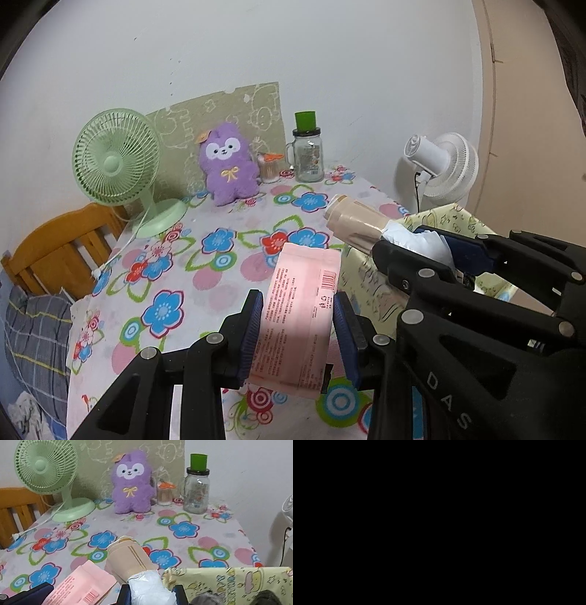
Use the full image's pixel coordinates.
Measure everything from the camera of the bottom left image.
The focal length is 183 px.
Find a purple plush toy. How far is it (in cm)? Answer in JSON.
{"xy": [132, 486], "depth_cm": 55.4}
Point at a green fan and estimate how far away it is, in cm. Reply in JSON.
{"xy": [46, 469], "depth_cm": 42.2}
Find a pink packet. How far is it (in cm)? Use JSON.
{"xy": [76, 596], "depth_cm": 13.5}
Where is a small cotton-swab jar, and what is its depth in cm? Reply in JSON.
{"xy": [164, 494], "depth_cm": 60.7}
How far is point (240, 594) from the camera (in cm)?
23.7
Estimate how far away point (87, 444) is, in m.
0.586
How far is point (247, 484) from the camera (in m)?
0.634
